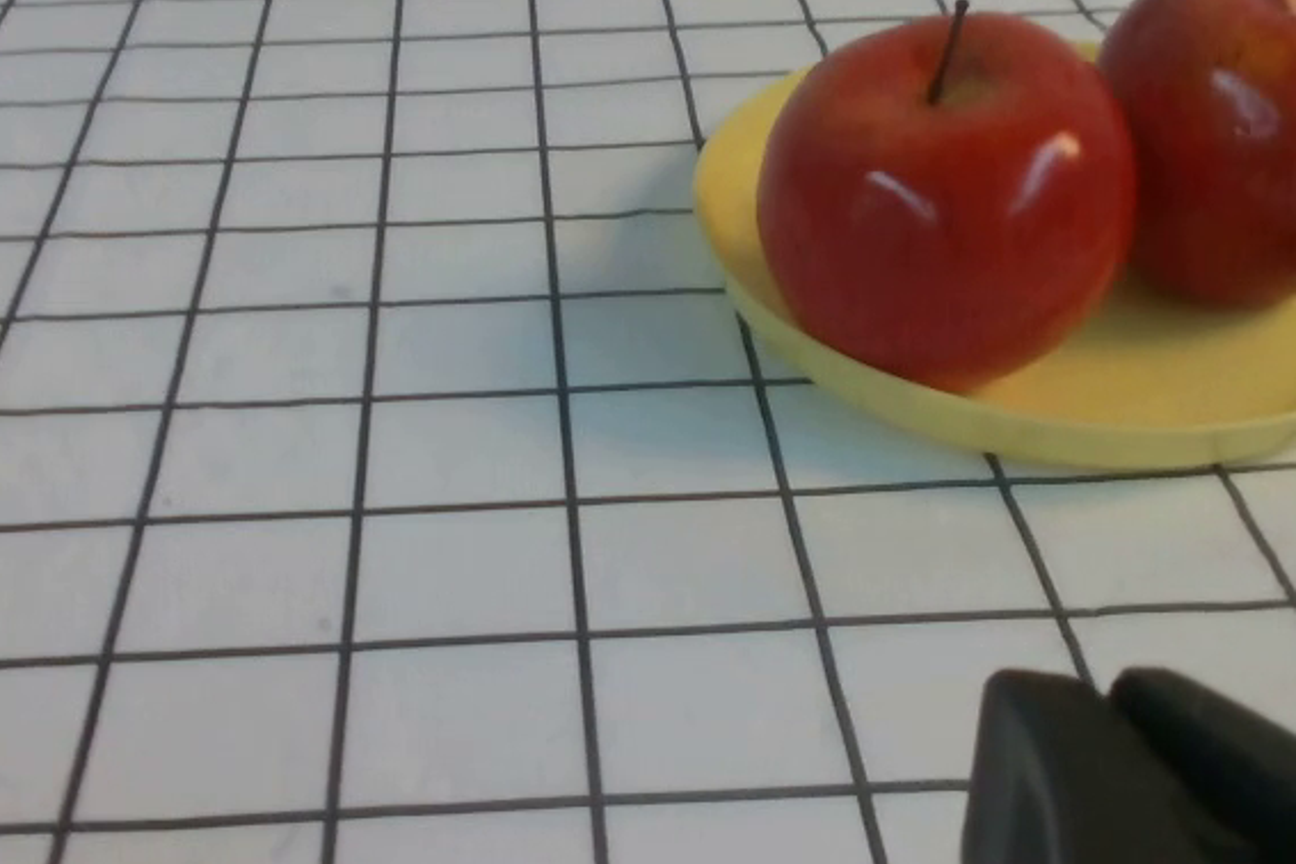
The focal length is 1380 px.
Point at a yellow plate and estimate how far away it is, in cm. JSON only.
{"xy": [1162, 382], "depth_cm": 33.0}
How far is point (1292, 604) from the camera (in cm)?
28.2
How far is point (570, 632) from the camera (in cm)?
28.4
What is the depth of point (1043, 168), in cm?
28.2
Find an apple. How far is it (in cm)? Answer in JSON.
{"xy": [947, 177], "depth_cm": 28.4}
